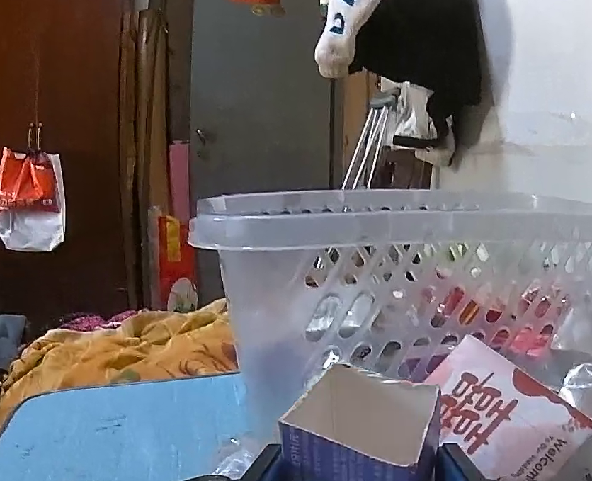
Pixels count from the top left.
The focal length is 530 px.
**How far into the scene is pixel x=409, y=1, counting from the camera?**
1.31 m.

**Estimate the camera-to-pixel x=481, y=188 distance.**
1.43 m from the camera.

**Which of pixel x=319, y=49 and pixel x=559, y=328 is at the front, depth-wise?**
Pixel x=559, y=328 is nearer the lens.

